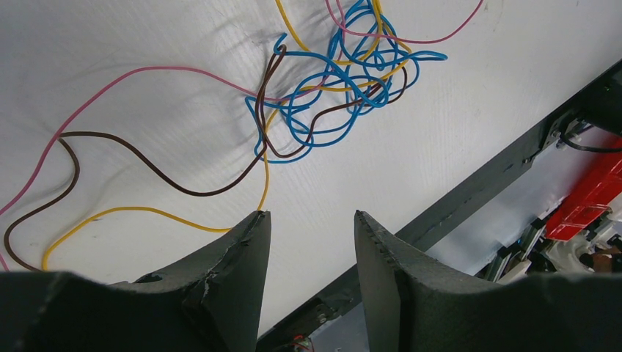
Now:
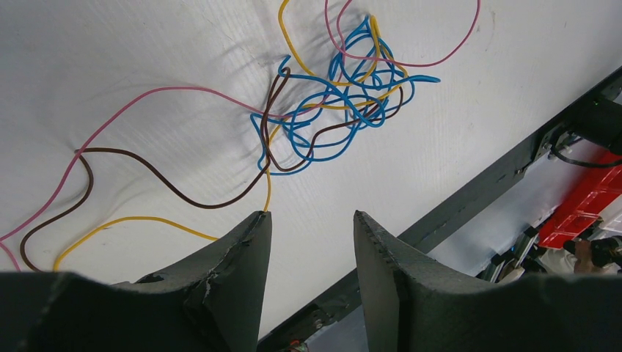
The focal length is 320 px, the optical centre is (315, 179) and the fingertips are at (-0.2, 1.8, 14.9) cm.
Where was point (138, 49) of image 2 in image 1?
[120, 24]
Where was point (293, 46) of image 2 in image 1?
[289, 21]
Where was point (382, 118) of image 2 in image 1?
[385, 102]
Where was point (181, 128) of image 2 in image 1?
[172, 112]
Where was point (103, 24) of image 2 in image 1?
out of view
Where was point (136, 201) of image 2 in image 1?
[127, 190]
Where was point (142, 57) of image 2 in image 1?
[125, 33]
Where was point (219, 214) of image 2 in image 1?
[216, 204]
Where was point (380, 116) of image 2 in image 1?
[383, 100]
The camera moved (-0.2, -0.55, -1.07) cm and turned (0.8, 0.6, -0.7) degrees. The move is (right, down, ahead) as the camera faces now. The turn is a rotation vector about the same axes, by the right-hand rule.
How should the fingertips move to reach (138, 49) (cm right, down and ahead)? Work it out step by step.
In image 1: (120, 24)
Lens distortion: small
Without the rotation = (120, 24) rotated by (-0.8, -0.6, 0.7) degrees = (119, 26)
Parallax in y = 26 − 49 = -23 px
Pixels from centre = 26 − 179 = -153 px
Depth = (focal length × move down − pixels from centre × move ahead) / parallax = (320 × (-0.55) − (-153) × (-1.07)) / (-23) = (-176 − 163.71) / (-23) = -339.71 / (-23) = 14.8 cm
Right of the camera = (x − centre x) × depth / focal length = (138 − 315) × 14.8 / 320 = -8.2 cm
Down from the camera = (y − centre y) × depth / focal length = (49 − 179) × 14.8 / 320 = -6.0 cm
From the fingertips = (right, down, depth) − fingertips = (-8.2, -6.0, 14.8) − (-0.2, 1.8, 14.9) = (-8.0, -7.8, -0.1) cm
Would closing now pinch that exact spot? no
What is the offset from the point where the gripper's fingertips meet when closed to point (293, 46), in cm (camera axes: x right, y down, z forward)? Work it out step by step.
In image 1: (289, 21)
Lens distortion: small
Without the rotation = (289, 21) rotated by (-0.8, -0.6, 0.7) degrees = (288, 26)
Parallax in y = 26 − 46 = -20 px
Pixels from centre = 26 − 179 = -153 px
Depth = (focal length × move down − pixels from centre × move ahead) / parallax = (320 × (-0.55) − (-153) × (-1.07)) / (-20) = (-176 − 163.71) / (-20) = -339.71 / (-20) = 17.0 cm
Right of the camera = (x − centre x) × depth / focal length = (293 − 315) × 17.0 / 320 = -1.2 cm
Down from the camera = (y − centre y) × depth / focal length = (46 − 179) × 17.0 / 320 = -7.1 cm
From the fingertips = (right, down, depth) − fingertips = (-1.2, -7.1, 17.0) − (-0.2, 1.8, 14.9) = (-1.0, -8.9, 2.1) cm
Would closing now pinch that exact spot? no
